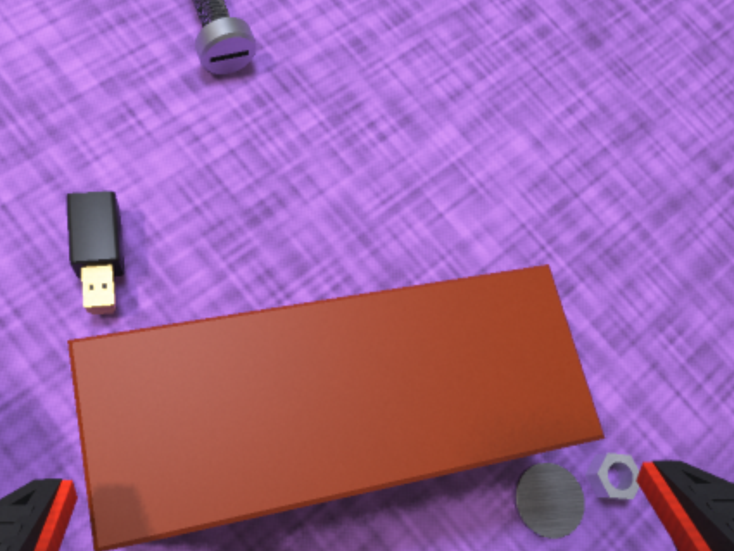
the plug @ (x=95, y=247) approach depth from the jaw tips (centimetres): 8.3
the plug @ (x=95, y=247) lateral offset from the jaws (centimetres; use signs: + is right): -6.6
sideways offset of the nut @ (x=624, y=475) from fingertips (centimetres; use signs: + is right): 8.8
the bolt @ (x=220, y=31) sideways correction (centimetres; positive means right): -3.2
